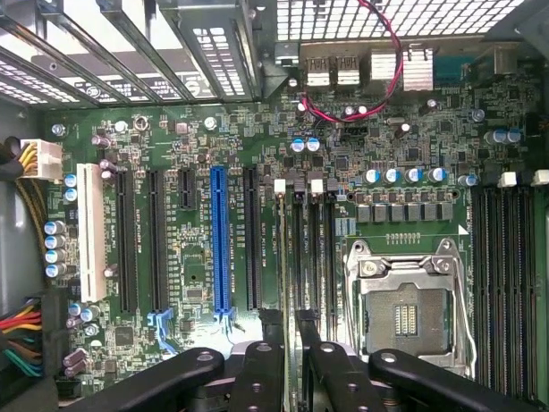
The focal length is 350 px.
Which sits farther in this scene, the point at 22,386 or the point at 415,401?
the point at 22,386

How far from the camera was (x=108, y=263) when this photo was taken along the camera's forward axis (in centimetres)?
22.9

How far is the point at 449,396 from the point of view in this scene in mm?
81

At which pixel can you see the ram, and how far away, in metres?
(282,260), 0.227 metres

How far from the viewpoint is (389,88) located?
0.669 feet

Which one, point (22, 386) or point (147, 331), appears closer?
point (22, 386)

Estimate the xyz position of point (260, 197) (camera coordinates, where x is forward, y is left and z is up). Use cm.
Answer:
(22.7, 0.9, 0.5)

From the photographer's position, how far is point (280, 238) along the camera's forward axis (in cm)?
22.7

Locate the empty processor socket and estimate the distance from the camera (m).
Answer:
(408, 305), 0.223 m

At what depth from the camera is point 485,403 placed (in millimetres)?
77

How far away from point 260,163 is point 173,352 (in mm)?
131

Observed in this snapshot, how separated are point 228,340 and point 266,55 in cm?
17.7

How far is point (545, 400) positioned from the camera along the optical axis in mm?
220

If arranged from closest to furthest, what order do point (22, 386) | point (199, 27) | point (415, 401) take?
point (415, 401) < point (199, 27) < point (22, 386)

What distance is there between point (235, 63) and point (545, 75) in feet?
0.66

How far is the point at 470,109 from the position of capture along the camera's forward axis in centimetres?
22.6

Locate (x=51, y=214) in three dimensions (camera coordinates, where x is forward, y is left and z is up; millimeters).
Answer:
(230, 147, -6)

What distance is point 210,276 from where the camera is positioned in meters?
0.23

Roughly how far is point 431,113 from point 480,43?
0.149 feet
